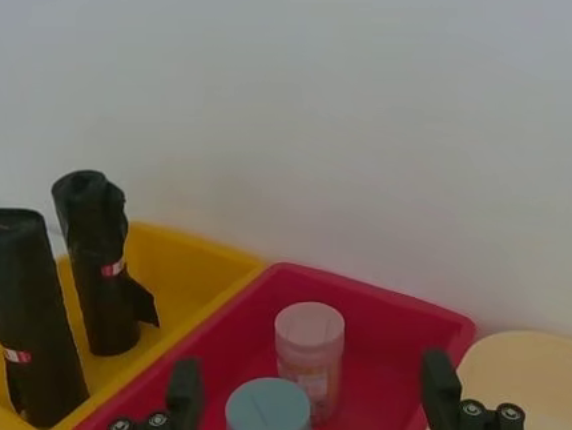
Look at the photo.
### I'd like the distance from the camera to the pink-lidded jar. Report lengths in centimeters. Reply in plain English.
The distance between the lens and the pink-lidded jar is 35.5cm.

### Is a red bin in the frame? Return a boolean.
true

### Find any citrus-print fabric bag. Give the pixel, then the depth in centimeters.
I don't see the citrus-print fabric bag anywhere in the frame.

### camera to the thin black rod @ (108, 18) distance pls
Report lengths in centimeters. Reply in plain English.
No thin black rod in view, so I can't say.

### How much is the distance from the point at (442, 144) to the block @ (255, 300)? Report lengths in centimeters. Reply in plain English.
I'd need a view that shows the block, and this one doesn't.

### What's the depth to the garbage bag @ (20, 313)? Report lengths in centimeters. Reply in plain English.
Relative to the camera, the garbage bag @ (20, 313) sits at a depth of 33.3cm.

